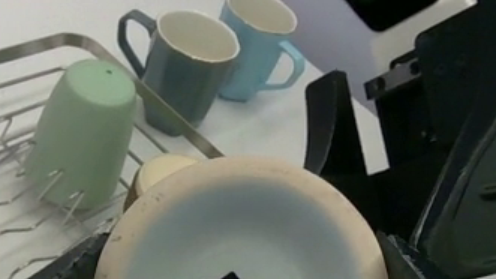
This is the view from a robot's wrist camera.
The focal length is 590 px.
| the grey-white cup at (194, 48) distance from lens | 59cm |
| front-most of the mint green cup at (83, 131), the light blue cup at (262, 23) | the mint green cup |
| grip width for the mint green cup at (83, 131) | 7cm |
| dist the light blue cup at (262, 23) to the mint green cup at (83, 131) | 32cm |
